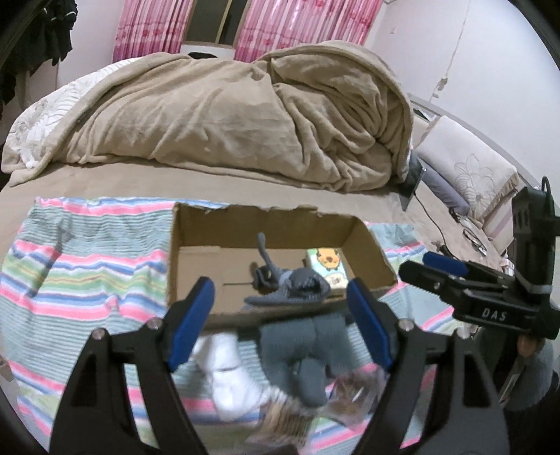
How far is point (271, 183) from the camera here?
478 millimetres

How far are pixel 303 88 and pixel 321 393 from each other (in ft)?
1.951

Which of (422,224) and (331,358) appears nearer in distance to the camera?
(331,358)

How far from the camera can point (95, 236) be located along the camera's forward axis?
0.736 feet

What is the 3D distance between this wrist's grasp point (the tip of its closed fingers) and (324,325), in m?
0.093

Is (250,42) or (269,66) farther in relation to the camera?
(250,42)

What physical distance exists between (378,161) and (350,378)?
1.870ft

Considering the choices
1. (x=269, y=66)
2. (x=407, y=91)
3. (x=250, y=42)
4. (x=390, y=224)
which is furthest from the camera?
(x=250, y=42)

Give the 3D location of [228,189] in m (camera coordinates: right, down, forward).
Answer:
(-0.099, -0.071, 0.412)

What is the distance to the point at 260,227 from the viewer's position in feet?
0.874

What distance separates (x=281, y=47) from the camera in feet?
6.221

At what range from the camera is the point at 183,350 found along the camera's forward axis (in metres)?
0.065

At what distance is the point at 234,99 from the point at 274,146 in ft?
0.457

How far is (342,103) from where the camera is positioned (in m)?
0.449

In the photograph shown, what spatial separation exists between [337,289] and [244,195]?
0.844 feet

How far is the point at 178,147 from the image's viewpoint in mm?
383

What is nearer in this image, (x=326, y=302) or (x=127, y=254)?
(x=326, y=302)

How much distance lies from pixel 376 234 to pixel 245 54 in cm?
261.3

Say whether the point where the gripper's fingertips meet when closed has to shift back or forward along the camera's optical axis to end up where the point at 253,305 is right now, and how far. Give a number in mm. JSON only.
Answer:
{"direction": "forward", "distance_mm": 31}

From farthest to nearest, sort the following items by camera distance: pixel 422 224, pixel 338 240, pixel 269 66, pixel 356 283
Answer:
pixel 422 224, pixel 269 66, pixel 338 240, pixel 356 283

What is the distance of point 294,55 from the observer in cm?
42.5

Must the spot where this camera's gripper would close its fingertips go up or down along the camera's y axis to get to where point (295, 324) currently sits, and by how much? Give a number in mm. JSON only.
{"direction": "down", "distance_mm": 56}

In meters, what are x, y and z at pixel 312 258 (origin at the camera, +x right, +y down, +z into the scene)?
(0.043, 0.041, 0.271)

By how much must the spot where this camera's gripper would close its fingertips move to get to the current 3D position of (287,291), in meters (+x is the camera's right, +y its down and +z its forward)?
(0.009, 0.024, 0.056)

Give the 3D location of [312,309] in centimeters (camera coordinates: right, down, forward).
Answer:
(3.0, 7.6, 18.4)

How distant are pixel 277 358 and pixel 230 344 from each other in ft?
0.151

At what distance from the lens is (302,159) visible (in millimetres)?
468
